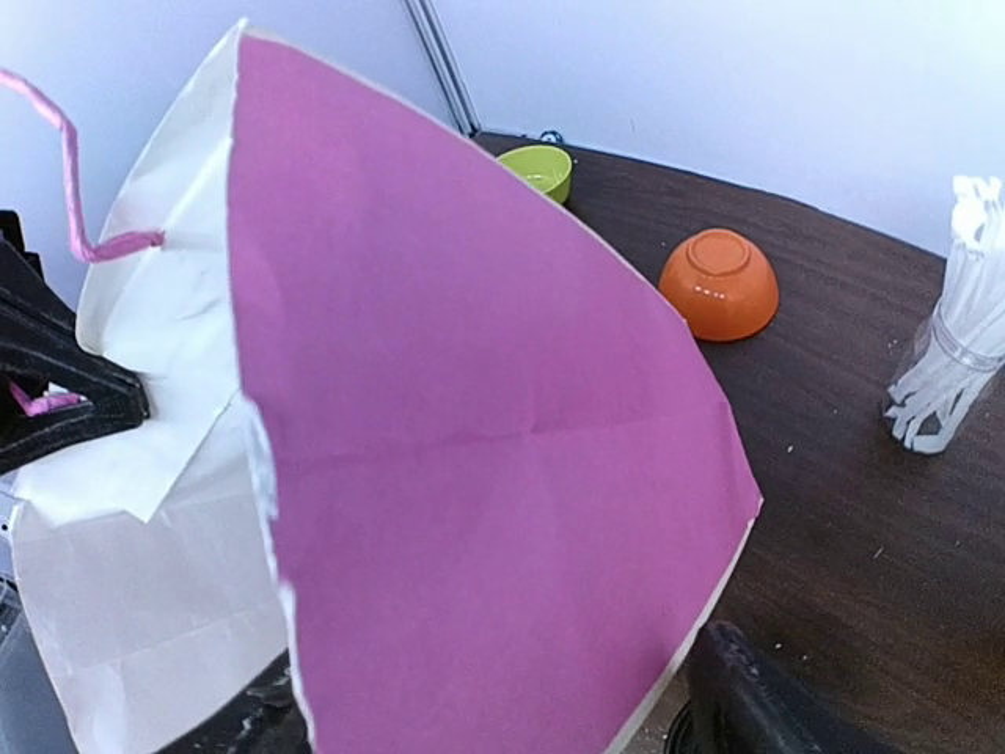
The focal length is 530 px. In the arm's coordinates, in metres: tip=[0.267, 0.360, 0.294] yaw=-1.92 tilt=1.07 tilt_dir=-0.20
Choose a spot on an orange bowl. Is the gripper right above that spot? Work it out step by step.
Orange bowl: pixel (716, 278)
Where the gripper would land: (631, 695)
Offset right in the image: about 0.118 m
Offset up in the image: about 0.307 m
Image right, in the arm's axes = (cos(yaw), sin(yaw)) = (cos(-1.92), sin(-1.92)) = (-0.342, -0.940)
Image up, in the arm's axes = (-sin(yaw), cos(yaw)) = (0.940, -0.342)
Move = offset right * image right + offset up * image up = 0.118 * (-0.342, -0.940) + 0.307 * (0.940, -0.342) = (0.248, -0.216) m
New position = tip + move = (0.267, 0.360) + (0.248, -0.216) = (0.515, 0.144) m
Distance to move = sqrt(0.248^2 + (-0.216)^2) = 0.329 m
Lined up (within 0.02 m)? 0.329 >= 0.02, so no
